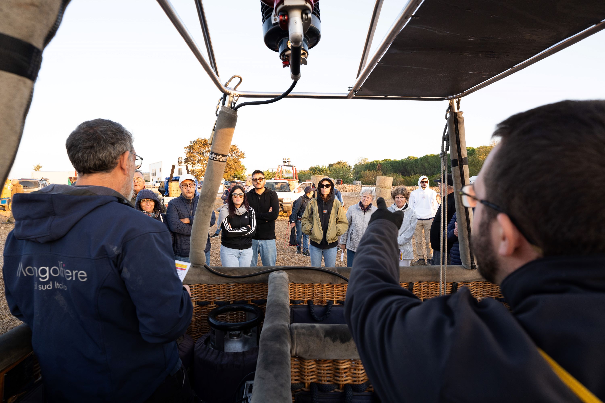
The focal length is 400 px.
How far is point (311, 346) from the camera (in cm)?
185.8
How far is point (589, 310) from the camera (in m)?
1.086
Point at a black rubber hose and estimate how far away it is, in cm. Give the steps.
Pixel: (273, 270)
Endpoints: (206, 269), (346, 278)
Span in pixels = sqrt((346 - 206)^2 + (278 - 269)^2) = 140 px
Physical span ≈ 94.5 cm
Distance from the camera = focal length * physical span / span in pixels = 400 * 94.5 / 140 = 270.0 cm
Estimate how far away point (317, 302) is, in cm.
269.1
